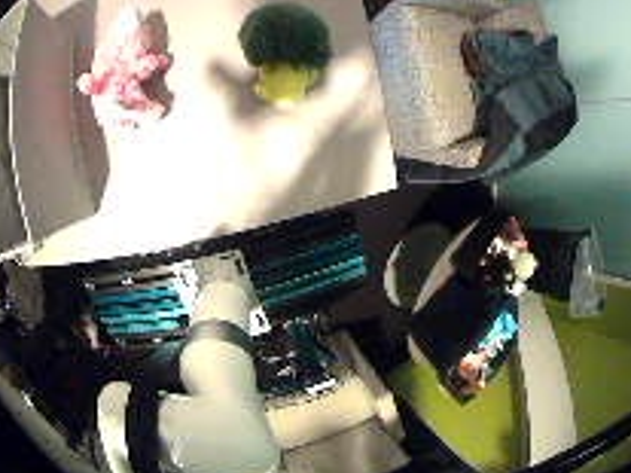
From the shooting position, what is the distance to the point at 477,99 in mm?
778

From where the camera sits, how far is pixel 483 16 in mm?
596

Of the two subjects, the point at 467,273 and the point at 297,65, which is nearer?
the point at 297,65

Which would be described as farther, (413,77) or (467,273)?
(467,273)

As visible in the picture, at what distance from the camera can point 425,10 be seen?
0.568 meters

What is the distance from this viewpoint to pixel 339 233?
0.471 meters

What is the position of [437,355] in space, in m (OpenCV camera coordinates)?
(0.427, 0.474, 0.770)

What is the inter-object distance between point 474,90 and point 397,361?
205.0 centimetres

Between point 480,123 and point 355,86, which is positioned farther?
point 480,123

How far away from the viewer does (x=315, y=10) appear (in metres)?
0.269

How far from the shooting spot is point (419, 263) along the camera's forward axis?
4.907 ft

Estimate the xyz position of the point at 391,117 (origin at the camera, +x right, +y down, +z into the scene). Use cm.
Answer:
(38.9, -58.9, 100.0)

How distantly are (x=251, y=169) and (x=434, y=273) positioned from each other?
0.900 m

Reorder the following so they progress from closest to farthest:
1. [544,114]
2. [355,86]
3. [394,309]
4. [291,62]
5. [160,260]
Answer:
1. [291,62]
2. [355,86]
3. [160,260]
4. [544,114]
5. [394,309]

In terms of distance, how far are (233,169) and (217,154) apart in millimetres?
34

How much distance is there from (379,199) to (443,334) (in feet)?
2.586

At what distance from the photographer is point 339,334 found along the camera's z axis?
136.0cm

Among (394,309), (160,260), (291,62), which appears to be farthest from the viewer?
(394,309)

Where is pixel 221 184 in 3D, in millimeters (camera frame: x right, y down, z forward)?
(-149, -74, 340)

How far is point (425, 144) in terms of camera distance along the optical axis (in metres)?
0.860

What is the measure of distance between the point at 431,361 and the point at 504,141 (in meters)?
0.910

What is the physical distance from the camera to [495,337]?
76.3cm

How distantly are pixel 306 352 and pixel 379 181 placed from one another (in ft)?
1.581
